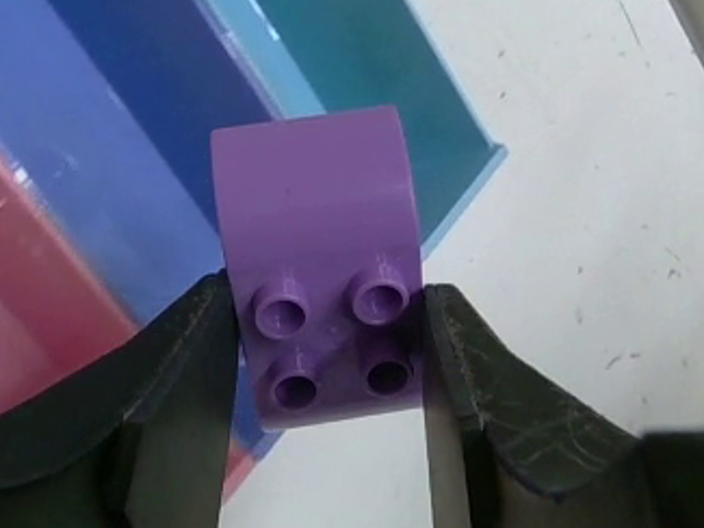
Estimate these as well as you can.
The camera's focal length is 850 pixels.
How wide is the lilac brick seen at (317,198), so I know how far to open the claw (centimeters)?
3.1 centimeters

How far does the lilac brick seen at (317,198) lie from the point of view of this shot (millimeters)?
137 millimeters

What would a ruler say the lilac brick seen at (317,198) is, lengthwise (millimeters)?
55 millimeters

